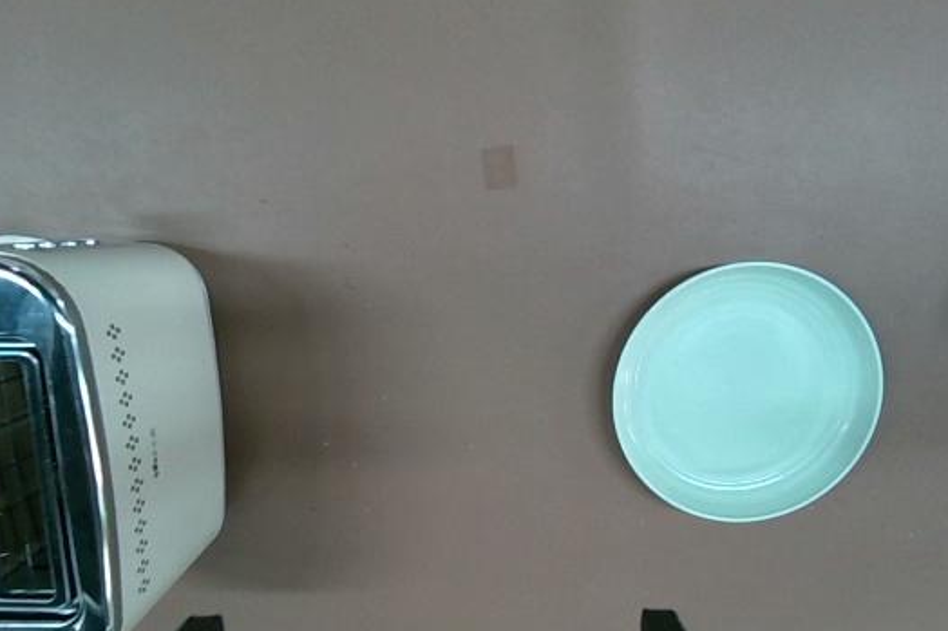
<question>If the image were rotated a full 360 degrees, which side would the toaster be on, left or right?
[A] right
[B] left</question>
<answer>[B]</answer>
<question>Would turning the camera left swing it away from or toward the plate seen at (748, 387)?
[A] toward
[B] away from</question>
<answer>[B]</answer>
